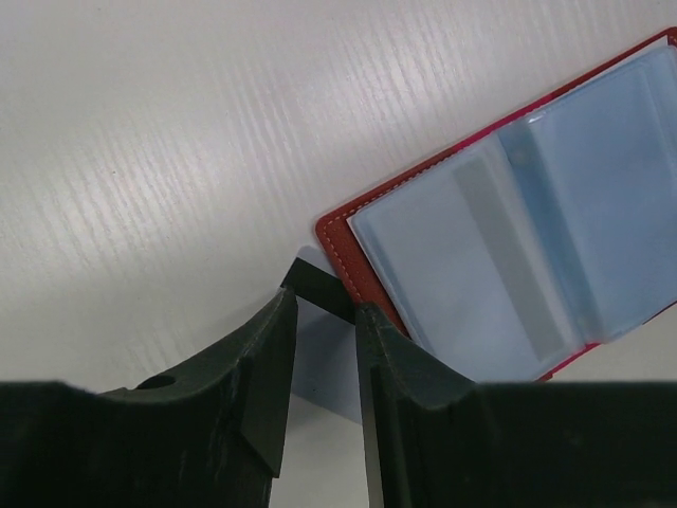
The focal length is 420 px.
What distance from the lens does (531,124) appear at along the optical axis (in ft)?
0.493

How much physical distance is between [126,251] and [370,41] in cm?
11.3

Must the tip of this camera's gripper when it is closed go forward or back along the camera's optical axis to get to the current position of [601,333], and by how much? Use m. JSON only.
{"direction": "forward", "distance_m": 0.019}

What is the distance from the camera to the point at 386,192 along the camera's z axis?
15.1 centimetres

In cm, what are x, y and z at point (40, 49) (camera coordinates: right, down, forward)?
(-9.6, -6.7, 13.1)

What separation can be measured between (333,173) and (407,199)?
1.11 inches

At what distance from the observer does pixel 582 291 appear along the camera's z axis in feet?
0.538

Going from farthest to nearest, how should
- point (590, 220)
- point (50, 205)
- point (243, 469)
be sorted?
point (590, 220) → point (50, 205) → point (243, 469)

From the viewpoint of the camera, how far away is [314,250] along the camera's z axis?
153mm

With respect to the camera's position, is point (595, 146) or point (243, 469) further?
point (595, 146)

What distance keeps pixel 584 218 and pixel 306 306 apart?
11.2 centimetres

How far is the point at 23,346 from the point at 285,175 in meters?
0.110

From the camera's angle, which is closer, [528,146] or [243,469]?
[243,469]

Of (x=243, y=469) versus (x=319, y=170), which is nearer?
(x=243, y=469)

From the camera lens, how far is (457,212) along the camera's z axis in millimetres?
152

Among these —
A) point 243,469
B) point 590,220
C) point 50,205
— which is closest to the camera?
point 243,469

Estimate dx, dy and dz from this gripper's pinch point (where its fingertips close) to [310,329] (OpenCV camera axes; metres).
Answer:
(-0.005, 0.008, 0.009)

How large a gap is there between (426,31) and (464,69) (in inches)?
0.76

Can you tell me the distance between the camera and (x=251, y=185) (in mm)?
147

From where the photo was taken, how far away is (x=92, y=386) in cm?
15.0

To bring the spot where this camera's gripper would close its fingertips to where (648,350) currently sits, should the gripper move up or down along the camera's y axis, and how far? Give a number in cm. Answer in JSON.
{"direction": "down", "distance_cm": 2.2}

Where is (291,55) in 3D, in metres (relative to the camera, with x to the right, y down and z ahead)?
(-0.017, -0.070, 0.141)

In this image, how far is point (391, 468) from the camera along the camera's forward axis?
6.1 cm

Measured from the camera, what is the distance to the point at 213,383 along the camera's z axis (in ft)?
0.246

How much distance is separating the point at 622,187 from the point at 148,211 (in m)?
0.177

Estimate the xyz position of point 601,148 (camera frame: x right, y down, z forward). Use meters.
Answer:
(0.099, -0.042, 0.155)

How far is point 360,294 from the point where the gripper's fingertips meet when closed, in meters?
0.016
